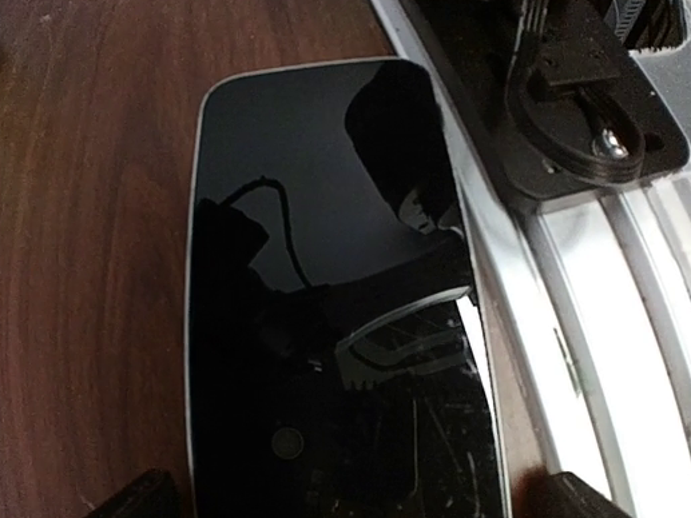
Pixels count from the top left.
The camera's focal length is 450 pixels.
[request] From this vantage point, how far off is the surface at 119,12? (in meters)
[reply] 0.163 metres.
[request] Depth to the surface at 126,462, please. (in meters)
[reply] Around 0.101 metres.
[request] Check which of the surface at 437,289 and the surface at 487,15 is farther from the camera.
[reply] That would be the surface at 487,15.
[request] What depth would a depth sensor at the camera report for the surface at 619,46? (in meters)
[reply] Looks like 0.124 metres.
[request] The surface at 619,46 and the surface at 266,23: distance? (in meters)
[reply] Roughly 0.127 metres in a straight line.
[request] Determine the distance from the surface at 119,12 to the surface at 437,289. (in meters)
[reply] Estimated: 0.179 metres.
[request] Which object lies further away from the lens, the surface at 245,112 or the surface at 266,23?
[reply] My answer is the surface at 266,23.
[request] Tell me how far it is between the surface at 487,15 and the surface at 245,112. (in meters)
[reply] It comes to 0.085 metres.
